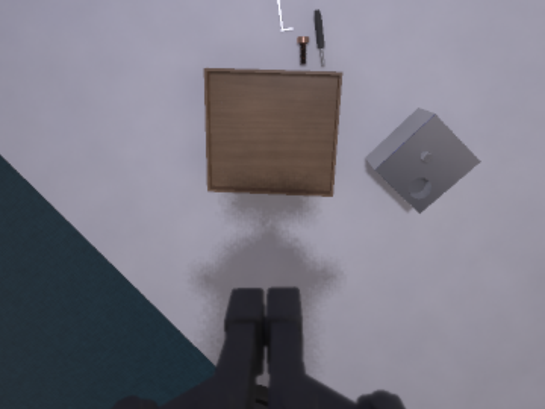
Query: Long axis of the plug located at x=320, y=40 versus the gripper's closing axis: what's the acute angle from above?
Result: 83 deg
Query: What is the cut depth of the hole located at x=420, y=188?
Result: 1.6 centimetres
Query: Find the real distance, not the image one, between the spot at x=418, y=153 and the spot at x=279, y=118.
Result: 14.7 centimetres
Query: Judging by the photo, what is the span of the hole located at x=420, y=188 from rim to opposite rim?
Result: 2.2 centimetres
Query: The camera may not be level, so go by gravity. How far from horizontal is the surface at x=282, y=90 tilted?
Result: 0 deg
